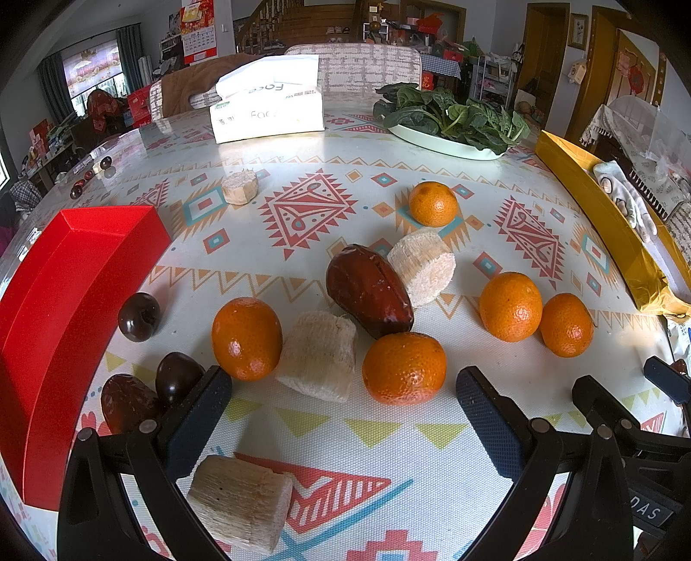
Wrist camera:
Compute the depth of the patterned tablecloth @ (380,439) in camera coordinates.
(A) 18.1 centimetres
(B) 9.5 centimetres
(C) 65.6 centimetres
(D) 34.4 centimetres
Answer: (B) 9.5 centimetres
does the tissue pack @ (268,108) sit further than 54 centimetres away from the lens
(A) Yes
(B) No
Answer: (B) No
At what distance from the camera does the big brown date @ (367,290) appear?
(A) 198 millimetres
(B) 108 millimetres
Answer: (B) 108 millimetres
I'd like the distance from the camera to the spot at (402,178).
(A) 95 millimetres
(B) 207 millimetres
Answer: (B) 207 millimetres
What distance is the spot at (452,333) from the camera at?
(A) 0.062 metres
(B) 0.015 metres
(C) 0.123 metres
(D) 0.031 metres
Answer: (C) 0.123 metres
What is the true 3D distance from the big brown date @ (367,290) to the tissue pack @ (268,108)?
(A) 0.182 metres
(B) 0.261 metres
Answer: (B) 0.261 metres
